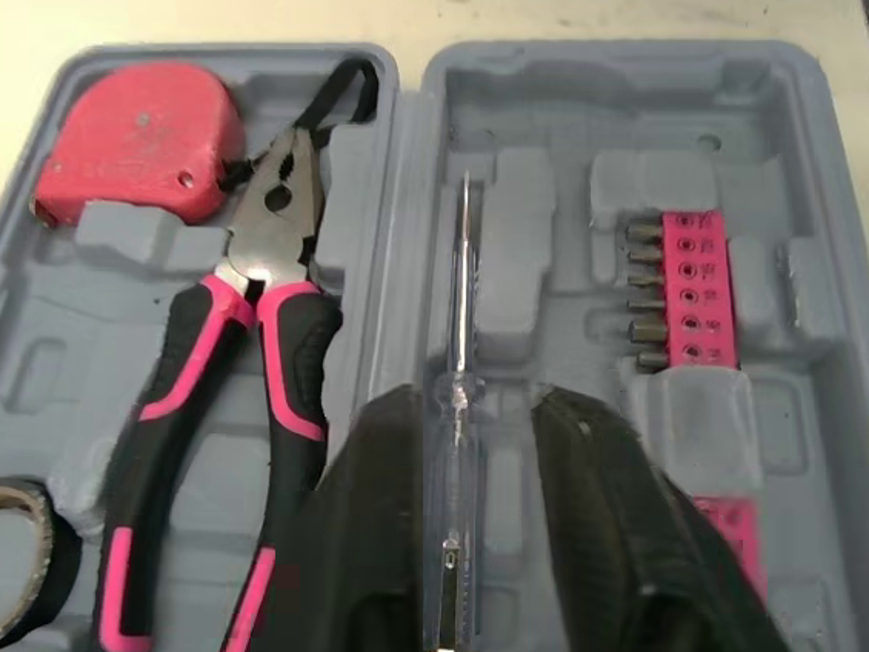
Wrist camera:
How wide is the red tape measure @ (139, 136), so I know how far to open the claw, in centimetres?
~5.9 cm
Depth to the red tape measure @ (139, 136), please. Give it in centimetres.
~18.9 cm
